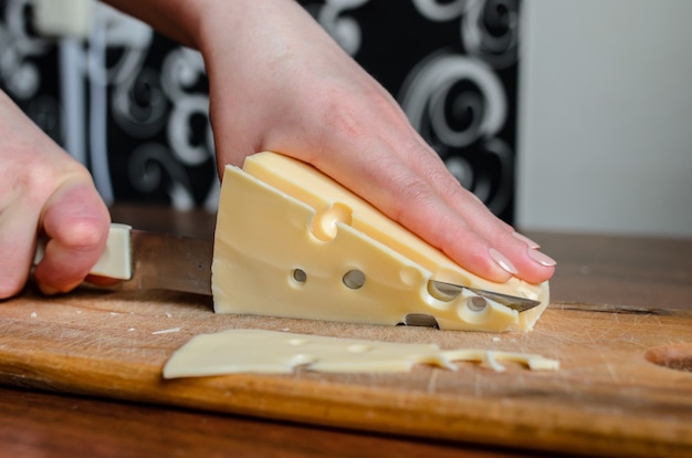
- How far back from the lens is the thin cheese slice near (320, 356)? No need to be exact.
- 19 inches
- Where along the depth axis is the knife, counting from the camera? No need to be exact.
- 23 inches
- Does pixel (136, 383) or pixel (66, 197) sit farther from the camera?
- pixel (66, 197)
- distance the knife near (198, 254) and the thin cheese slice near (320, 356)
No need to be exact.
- 5 inches
